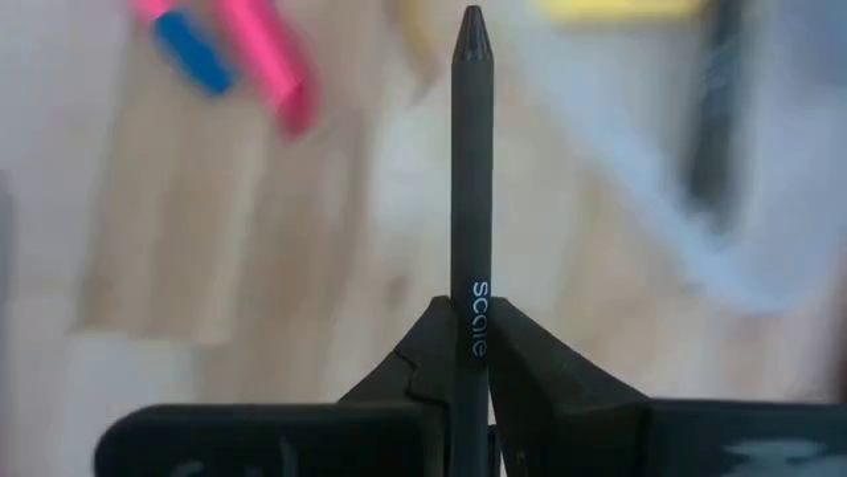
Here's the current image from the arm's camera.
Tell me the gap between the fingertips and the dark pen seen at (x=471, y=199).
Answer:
3.4 cm
